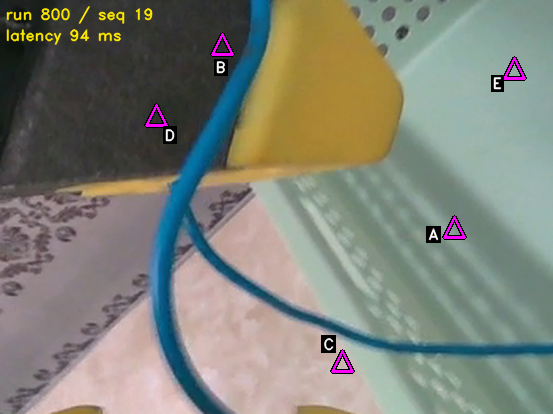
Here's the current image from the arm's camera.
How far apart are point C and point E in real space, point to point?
about 0.170 m
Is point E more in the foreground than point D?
no
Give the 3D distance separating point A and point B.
about 0.227 m
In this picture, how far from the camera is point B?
about 0.095 m
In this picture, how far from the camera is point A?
about 0.301 m
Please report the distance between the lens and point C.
about 0.300 m
